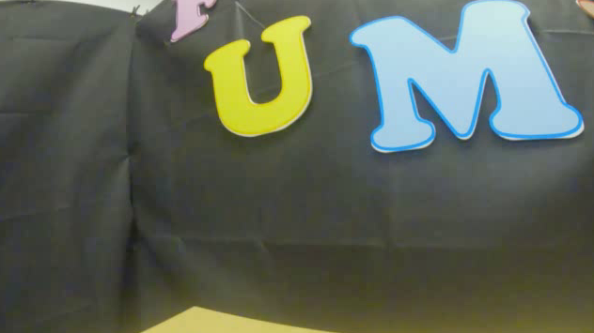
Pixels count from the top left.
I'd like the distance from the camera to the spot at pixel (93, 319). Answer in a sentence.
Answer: I'd estimate 26.0 in.
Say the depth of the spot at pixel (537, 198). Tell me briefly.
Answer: Depth: 13.5 in.
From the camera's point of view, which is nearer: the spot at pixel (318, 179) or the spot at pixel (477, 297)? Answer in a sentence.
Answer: The closer one is the spot at pixel (477, 297).
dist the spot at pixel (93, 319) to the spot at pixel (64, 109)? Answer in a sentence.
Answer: It comes to 30.4 in.
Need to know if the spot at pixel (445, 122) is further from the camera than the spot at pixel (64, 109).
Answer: nope
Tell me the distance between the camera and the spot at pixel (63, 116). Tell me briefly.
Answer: Looks like 29.6 in.
